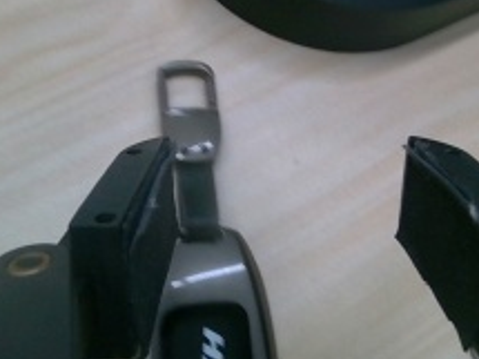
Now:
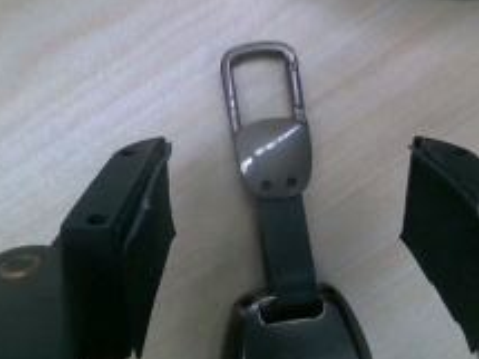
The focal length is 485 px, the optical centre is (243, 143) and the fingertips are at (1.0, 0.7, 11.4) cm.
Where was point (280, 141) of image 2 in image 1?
[197, 123]
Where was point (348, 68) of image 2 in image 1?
[252, 88]
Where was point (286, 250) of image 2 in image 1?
[198, 199]
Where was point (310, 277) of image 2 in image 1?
[216, 220]
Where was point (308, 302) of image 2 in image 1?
[213, 233]
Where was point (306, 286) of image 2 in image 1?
[213, 225]
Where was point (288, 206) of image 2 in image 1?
[201, 169]
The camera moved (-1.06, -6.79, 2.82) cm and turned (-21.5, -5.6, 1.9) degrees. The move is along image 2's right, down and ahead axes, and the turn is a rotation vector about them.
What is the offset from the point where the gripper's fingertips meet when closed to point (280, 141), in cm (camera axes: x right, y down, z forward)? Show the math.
Match in image 1: (197, 123)
Lens distortion: small
Corrected for the turn = (197, 123) rotated by (21.5, 5.6, -1.9) degrees = (239, -70)
Shift in y = -70 - 141 = -211 px
Pixels from centre = -70 - 143 = -213 px
Depth = (focal length * move down - pixels from centre * move ahead) / shift = (485 * (-6.79) - (-213) * 2.82) / (-211) = (-3293.15 - (-600.66)) / (-211) = -2692.49 / (-211) = 12.8 cm
Right of the camera = (x - centre x) * depth / focal length = (280 - 243) * 12.8 / 485 = 1.0 cm
Down from the camera = (y - centre y) * depth / focal length = (141 - 143) * 12.8 / 485 = -0.1 cm
From the fingertips = (right, down, depth) - fingertips = (1.0, -0.1, 12.8) - (1.0, 0.7, 11.4) = (0.0, -0.8, 1.4) cm
Is that point where the fingertips would close? no
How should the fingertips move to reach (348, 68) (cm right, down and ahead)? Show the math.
Match in image 1: (252, 88)
Lens distortion: small
Corrected for the turn = (252, 88) rotated by (21.5, 5.6, -1.9) degrees = (299, -117)
Shift in y = -117 - 68 = -185 px
Pixels from centre = -117 - 143 = -260 px
Depth = (focal length * move down - pixels from centre * move ahead) / shift = (485 * (-6.79) - (-260) * 2.82) / (-185) = (-3293.15 - (-733.2)) / (-185) = -2559.95 / (-185) = 13.8 cm
Right of the camera = (x - centre x) * depth / focal length = (348 - 243) * 13.8 / 485 = 3.0 cm
Down from the camera = (y - centre y) * depth / focal length = (68 - 143) * 13.8 / 485 = -2.1 cm
From the fingertips = (right, down, depth) - fingertips = (3.0, -2.1, 13.8) - (1.0, 0.7, 11.4) = (2.0, -2.8, 2.4) cm
Is that point where the fingertips would close? no
